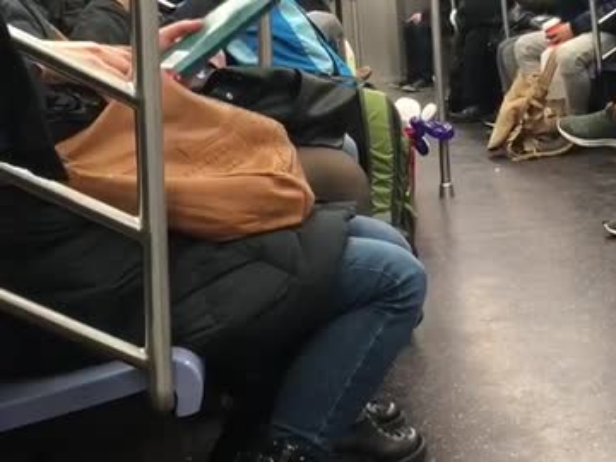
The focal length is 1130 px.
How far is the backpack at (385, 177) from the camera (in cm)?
237.1
